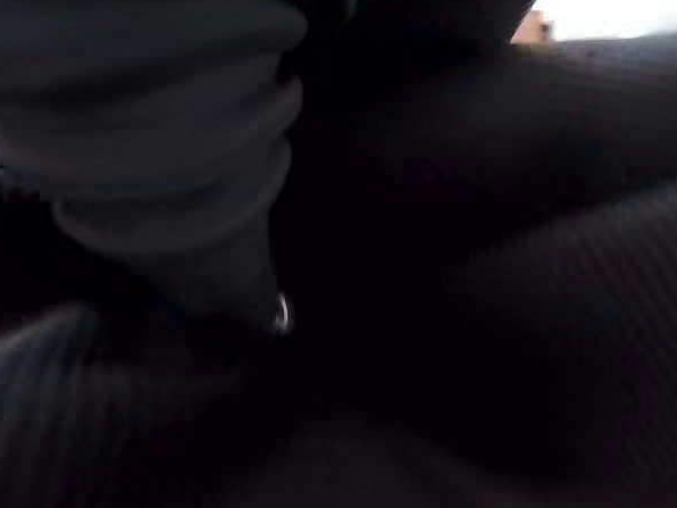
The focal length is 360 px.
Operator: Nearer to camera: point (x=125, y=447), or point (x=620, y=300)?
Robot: Point (x=125, y=447)
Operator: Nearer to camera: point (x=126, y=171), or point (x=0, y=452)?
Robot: Point (x=0, y=452)
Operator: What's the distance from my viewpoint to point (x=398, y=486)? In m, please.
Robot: 0.063 meters
